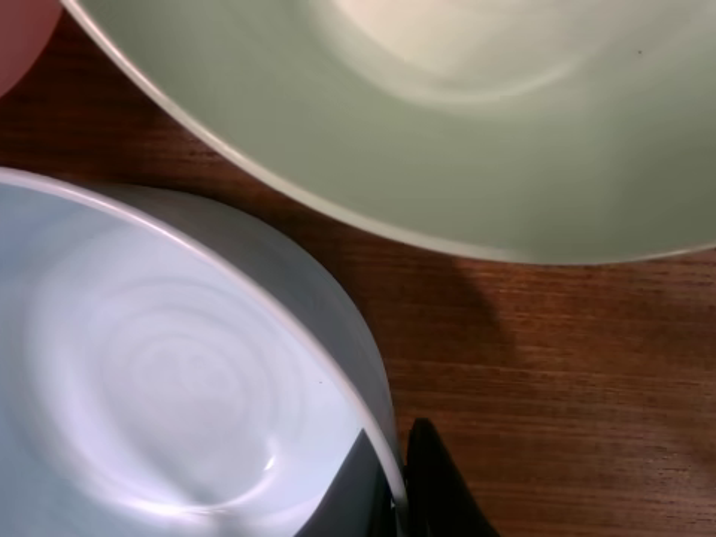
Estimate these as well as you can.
Comparing the spot at pixel 673,124 and the spot at pixel 578,430, the more distant object is the spot at pixel 578,430.
From the spot at pixel 49,102 to the spot at pixel 76,143 it is 1 centimetre.
The z-distance from the camera to the spot at pixel 619,355 is 10 centimetres.
The image puts the spot at pixel 497,403 at a depth of 11 centimetres.
By my estimate, the spot at pixel 49,102 is 10 centimetres from the camera.
From the lens, the spot at pixel 410,343 is about 11 centimetres away.
From the viewpoint of this photo, the spot at pixel 76,143 is 11 centimetres away.
